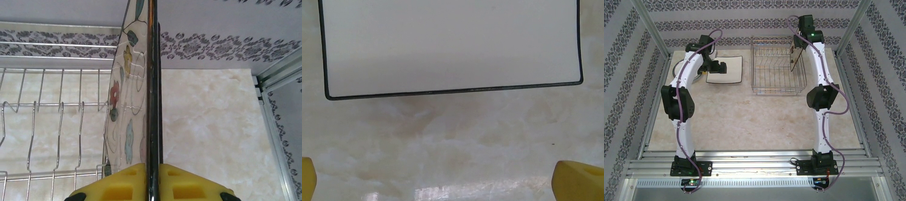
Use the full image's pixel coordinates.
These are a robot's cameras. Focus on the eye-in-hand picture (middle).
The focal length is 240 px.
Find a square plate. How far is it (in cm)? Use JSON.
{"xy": [448, 15], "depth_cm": 19.4}
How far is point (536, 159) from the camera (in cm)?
25.4
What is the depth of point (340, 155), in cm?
23.5
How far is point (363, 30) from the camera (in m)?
0.187
